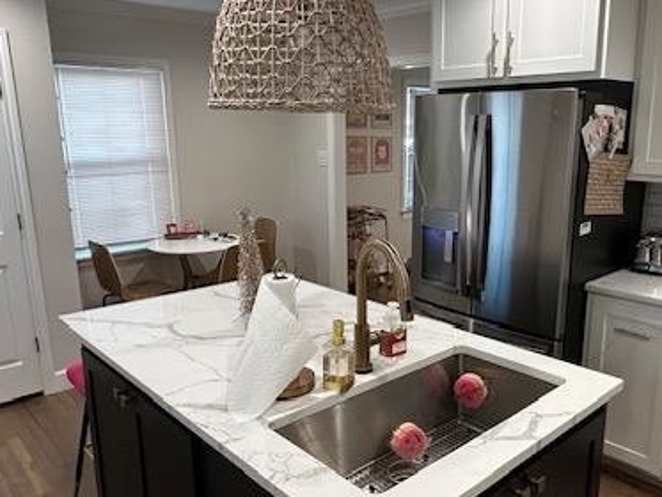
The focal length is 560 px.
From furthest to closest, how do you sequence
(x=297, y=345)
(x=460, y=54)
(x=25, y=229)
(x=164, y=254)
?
(x=164, y=254), (x=25, y=229), (x=460, y=54), (x=297, y=345)

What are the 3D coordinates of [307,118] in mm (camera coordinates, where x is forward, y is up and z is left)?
(4677, 1068, 171)

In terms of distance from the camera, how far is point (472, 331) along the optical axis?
107 inches

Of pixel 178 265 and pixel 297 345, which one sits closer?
pixel 297 345

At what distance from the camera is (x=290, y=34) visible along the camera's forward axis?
3.46 feet

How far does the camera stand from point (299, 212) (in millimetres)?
5007

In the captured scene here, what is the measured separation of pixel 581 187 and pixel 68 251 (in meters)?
2.91

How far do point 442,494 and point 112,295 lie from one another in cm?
331

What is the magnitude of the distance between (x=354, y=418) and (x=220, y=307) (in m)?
0.88

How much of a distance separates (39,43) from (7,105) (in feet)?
1.28

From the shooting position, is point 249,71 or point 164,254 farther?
point 164,254

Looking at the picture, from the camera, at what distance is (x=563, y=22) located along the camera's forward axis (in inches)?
91.5

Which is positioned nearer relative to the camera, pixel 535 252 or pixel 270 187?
pixel 535 252

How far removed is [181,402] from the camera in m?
1.42

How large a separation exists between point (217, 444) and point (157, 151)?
368 cm

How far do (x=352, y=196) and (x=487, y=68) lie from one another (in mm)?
3066

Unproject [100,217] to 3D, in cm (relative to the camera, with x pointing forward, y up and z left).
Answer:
(441, 23, 170)

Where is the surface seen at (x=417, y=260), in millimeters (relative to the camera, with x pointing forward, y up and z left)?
(2971, -62, -472)

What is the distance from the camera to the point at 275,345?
4.24 ft

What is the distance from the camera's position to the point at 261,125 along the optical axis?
496 cm

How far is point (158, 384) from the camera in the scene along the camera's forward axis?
1523 mm

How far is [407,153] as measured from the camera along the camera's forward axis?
5.99 m

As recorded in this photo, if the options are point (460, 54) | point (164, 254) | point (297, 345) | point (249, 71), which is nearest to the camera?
point (249, 71)
